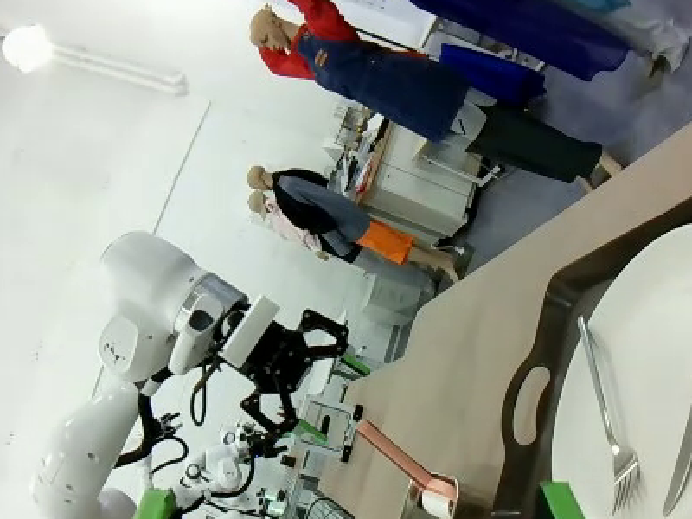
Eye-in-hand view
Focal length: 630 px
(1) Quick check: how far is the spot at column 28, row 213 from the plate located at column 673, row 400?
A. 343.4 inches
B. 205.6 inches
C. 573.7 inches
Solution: B
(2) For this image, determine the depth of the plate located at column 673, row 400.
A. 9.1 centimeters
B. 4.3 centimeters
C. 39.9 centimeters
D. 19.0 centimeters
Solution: C
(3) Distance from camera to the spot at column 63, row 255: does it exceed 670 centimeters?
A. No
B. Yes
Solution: A
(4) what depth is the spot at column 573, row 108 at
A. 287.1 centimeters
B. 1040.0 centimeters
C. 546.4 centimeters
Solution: A
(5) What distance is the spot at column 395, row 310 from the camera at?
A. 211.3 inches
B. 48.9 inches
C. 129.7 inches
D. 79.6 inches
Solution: A
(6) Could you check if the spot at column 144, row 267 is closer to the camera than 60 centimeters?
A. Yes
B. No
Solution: B
